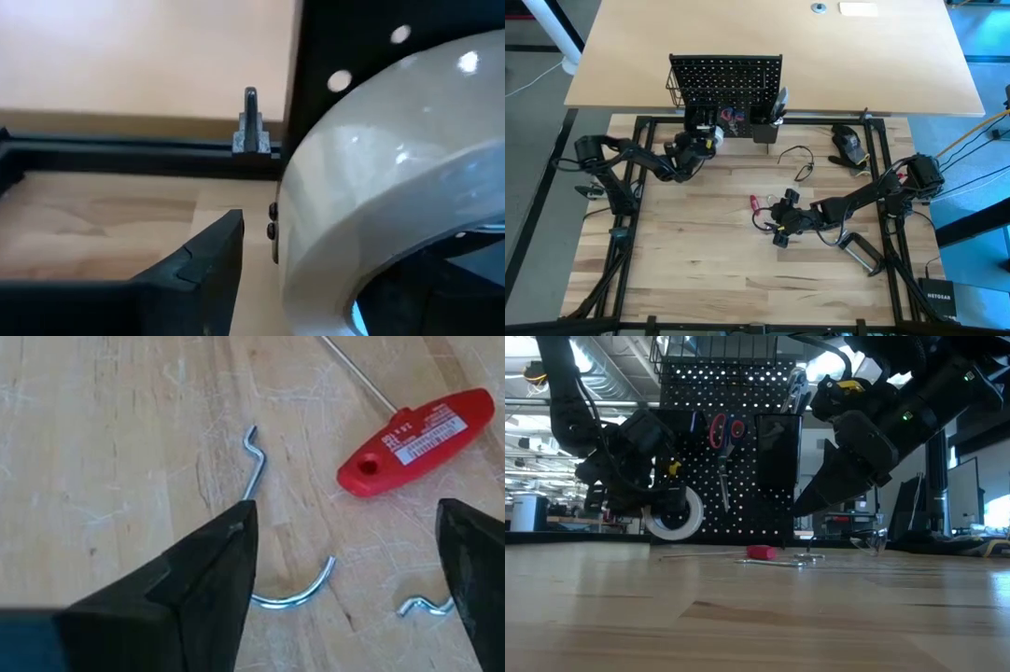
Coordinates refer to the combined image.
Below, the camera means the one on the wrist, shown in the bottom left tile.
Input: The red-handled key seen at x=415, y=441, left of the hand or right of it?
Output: right
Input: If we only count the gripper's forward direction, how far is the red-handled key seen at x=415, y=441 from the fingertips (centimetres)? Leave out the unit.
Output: 6.0
